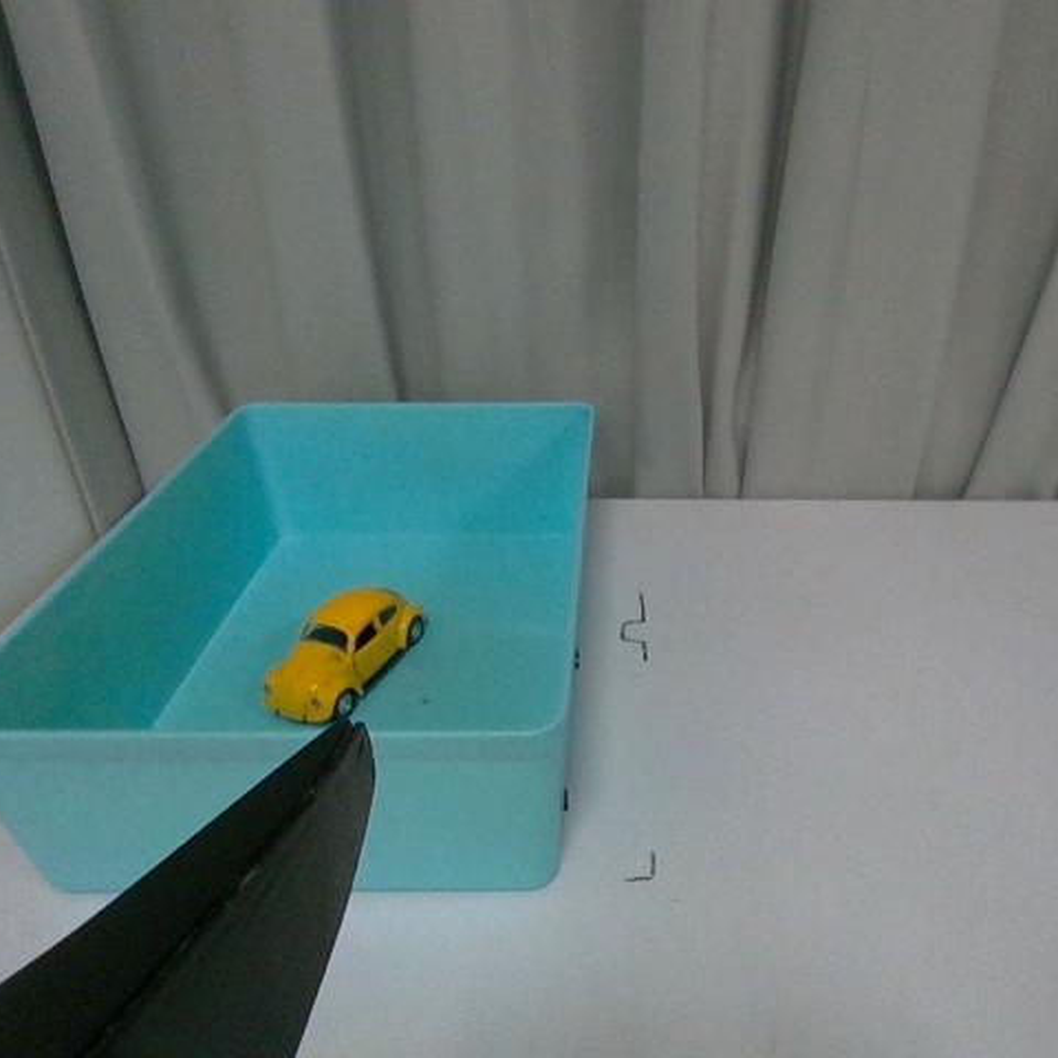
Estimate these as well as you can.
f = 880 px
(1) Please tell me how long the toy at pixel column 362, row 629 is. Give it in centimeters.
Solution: 8.6 cm
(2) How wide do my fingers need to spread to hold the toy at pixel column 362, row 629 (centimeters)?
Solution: 4.5 cm
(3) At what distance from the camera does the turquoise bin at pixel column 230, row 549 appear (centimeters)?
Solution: 56.1 cm
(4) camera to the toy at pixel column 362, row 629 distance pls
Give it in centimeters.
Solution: 46.5 cm
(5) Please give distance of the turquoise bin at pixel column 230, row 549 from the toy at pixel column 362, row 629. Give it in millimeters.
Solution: 155 mm
